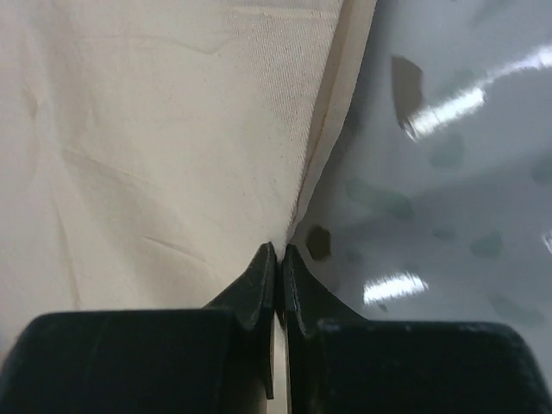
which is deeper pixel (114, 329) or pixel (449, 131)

pixel (449, 131)

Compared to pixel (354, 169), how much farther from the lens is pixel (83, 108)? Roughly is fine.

about 0.10 metres

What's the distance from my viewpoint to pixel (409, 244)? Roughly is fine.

about 0.14 metres

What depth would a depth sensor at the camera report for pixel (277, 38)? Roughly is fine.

about 0.15 metres

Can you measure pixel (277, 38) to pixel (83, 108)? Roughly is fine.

about 0.17 metres

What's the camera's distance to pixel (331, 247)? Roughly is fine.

about 0.17 metres

